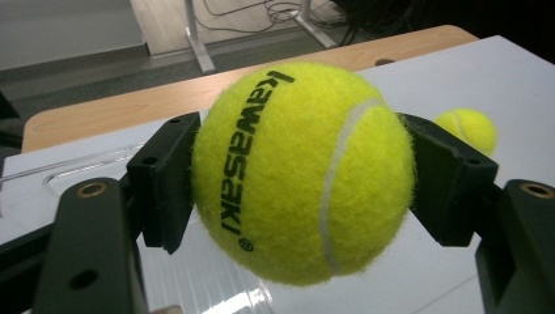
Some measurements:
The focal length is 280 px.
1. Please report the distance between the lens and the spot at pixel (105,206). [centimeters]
6.6
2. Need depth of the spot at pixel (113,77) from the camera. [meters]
1.449
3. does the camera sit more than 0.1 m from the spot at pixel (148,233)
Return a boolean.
false
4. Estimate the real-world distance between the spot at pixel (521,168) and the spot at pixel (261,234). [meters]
0.390
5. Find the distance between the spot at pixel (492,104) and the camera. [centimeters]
40.9
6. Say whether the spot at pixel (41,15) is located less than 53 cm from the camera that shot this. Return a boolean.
false
